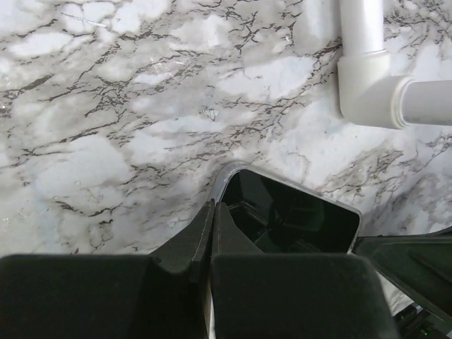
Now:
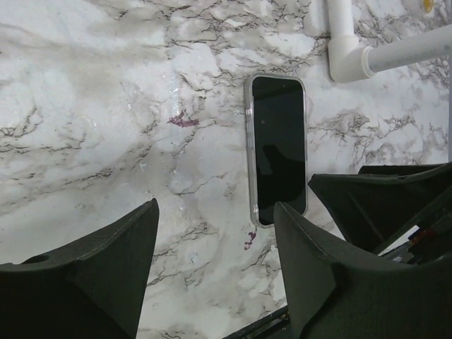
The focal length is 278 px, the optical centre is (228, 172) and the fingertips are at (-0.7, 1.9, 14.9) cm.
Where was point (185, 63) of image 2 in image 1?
[61, 180]
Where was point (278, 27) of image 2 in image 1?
[243, 58]
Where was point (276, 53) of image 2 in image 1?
[241, 104]
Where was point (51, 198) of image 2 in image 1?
out of view
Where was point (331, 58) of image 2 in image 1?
[342, 87]
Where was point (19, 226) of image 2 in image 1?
out of view
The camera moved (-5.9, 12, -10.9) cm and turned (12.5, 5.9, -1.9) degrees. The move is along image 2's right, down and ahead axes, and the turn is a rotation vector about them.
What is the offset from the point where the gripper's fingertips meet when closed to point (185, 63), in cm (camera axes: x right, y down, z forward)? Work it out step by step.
In image 1: (61, 180)
Lens distortion: small
Corrected for the turn = (61, 180) rotated by (-12.5, -5.9, 1.9) degrees = (12, 238)
Parallax in y = 238 - 63 = 175 px
Pixels from centre = 238 - 172 = 66 px
Depth = (focal length × move down - pixels from centre × move ahead) / parallax = (278 × 12 - 66 × (-10.9)) / 175 = (3336 - (-719.4)) / 175 = 4055.4 / 175 = 23.2 cm
Right of the camera = (x - centre x) × depth / focal length = (185 - 228) × 23.2 / 278 = -3.6 cm
Down from the camera = (y - centre y) × depth / focal length = (63 - 172) × 23.2 / 278 = -9.1 cm
From the fingertips = (right, down, depth) - fingertips = (-3.6, -9.1, 23.2) - (-0.7, 1.9, 14.9) = (-2.9, -11.0, 8.3) cm
Between the fingers? no
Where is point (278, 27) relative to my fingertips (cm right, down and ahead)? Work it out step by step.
In image 1: (243, 58)
Lens distortion: small
Corrected for the turn = (243, 58) rotated by (-12.5, -5.9, 1.9) degrees = (217, 124)
Parallax in y = 124 - 27 = 97 px
Pixels from centre = 124 - 172 = -48 px
Depth = (focal length × move down - pixels from centre × move ahead) / parallax = (278 × 12 - (-48) × (-10.9)) / 97 = (3336 - 523.2) / 97 = 2812.8 / 97 = 29.0 cm
Right of the camera ≈ 5.3 cm
Down from the camera ≈ -15.3 cm
From the fingertips = (right, down, depth) - fingertips = (5.3, -15.3, 29.0) - (-0.7, 1.9, 14.9) = (6.0, -17.2, 14.1) cm
Between the fingers? no
